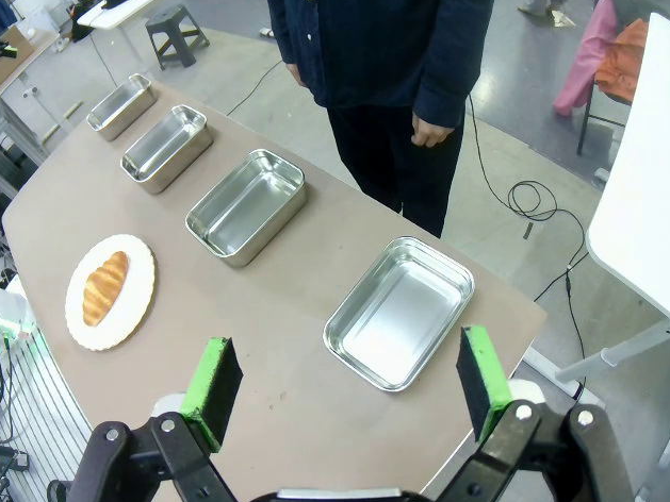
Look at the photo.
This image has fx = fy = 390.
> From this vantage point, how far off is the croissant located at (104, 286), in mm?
579 mm
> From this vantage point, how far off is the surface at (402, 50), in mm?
575 mm
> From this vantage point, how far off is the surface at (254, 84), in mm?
2207 mm
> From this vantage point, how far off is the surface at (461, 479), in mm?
65 mm
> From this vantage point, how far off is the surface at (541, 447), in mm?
77 mm
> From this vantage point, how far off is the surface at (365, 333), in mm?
498 mm
